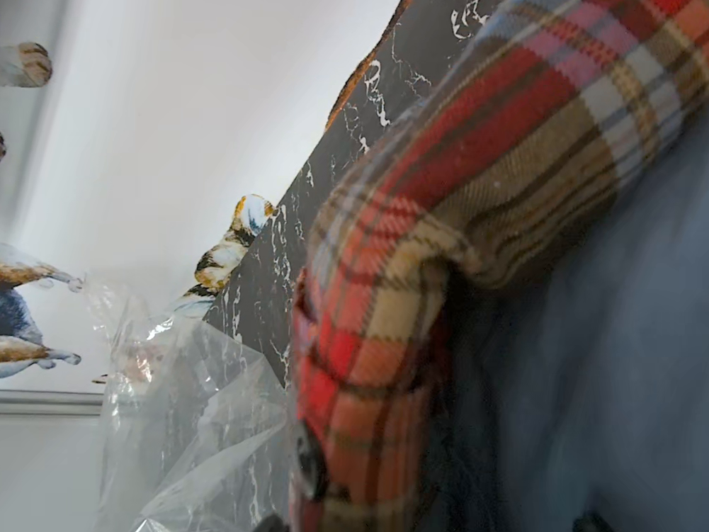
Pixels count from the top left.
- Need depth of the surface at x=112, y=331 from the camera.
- Estimated at 84 centimeters.
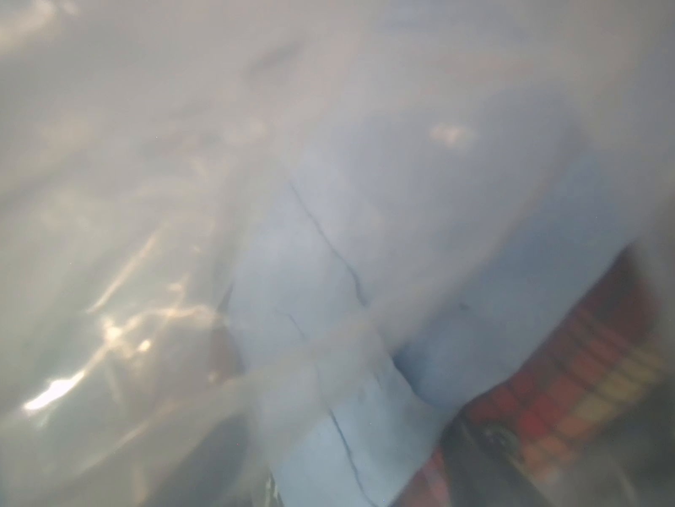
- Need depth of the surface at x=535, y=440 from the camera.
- Estimated at 9 centimeters.
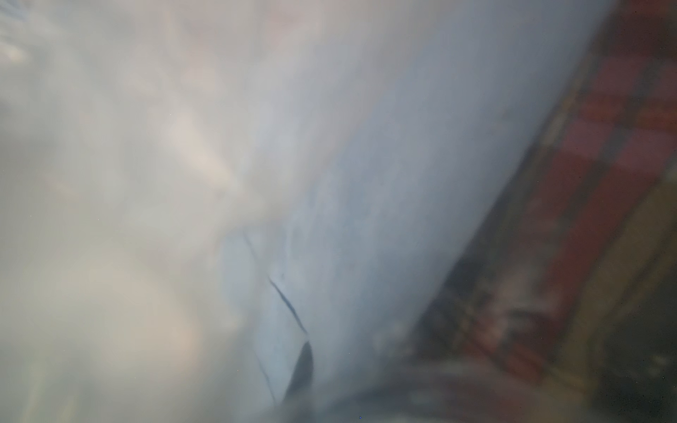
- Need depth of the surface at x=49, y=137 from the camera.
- Estimated at 36 centimeters.
